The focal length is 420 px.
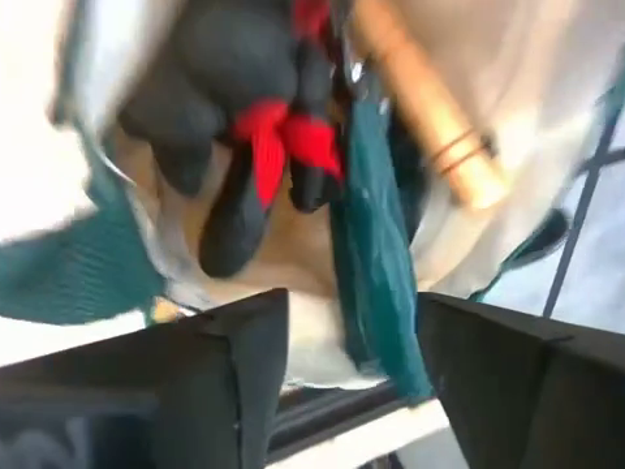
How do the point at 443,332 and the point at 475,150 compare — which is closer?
the point at 443,332

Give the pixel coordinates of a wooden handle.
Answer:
(426, 97)

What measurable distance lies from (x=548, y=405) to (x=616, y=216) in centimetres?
221.0

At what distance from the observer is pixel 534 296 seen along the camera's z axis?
191.9cm

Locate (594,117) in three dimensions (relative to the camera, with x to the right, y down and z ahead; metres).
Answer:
(0.082, -0.034, 0.122)

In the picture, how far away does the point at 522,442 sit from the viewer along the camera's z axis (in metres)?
0.068

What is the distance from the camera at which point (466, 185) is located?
0.143 m

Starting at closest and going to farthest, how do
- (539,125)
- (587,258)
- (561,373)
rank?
(561,373) → (539,125) → (587,258)

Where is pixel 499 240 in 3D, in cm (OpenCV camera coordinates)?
(6.3, 0.2, 14.2)

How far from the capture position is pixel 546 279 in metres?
1.882

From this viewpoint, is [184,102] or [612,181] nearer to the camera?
[184,102]

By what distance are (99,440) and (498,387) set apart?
0.063 metres

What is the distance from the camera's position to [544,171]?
132mm

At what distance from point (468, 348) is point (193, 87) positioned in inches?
3.27

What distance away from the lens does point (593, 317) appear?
221.4 cm

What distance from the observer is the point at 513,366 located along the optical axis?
69 mm

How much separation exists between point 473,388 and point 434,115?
0.092 meters

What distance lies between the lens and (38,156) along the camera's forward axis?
208mm
